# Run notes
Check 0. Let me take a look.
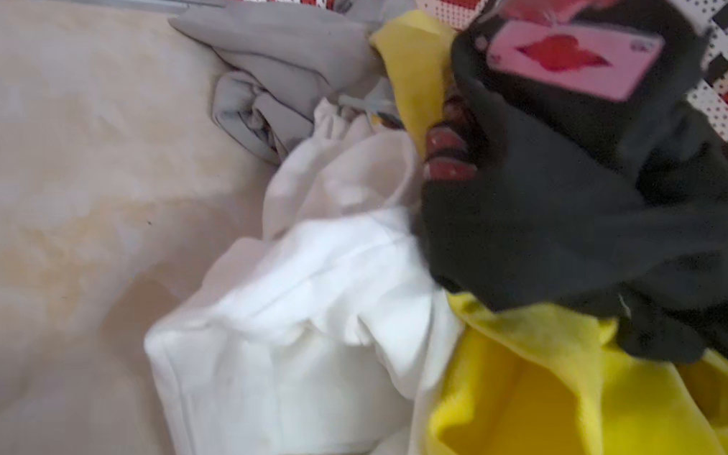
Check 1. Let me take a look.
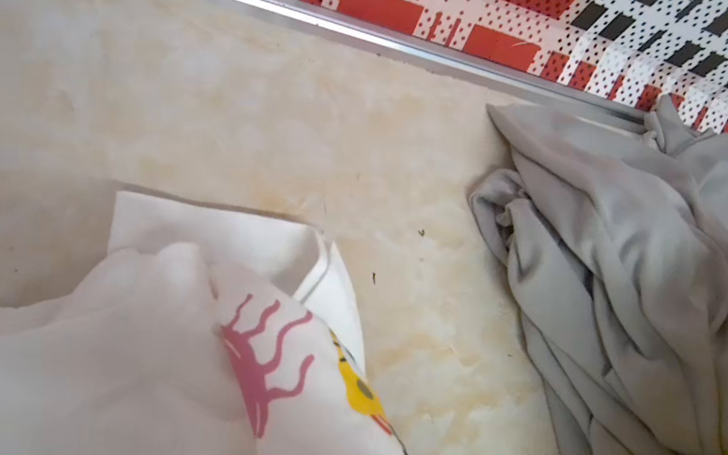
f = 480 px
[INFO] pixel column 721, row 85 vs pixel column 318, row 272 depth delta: 29 centimeters
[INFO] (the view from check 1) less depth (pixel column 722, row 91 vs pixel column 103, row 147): Pixel column 103, row 147
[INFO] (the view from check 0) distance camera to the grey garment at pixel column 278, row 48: 30 centimeters
